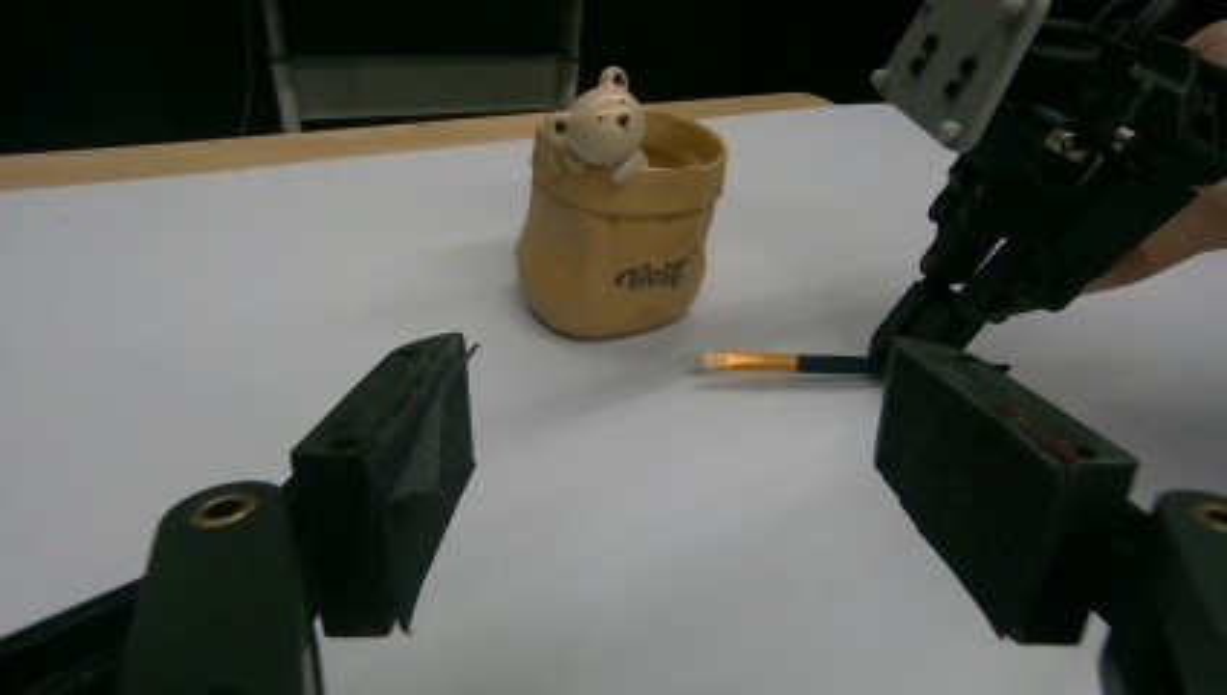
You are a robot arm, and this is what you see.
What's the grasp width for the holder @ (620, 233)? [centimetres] 7.6 centimetres
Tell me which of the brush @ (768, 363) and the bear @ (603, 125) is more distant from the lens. The brush
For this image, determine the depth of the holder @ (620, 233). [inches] 9.4 inches
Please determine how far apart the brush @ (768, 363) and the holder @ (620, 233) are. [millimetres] 83 millimetres
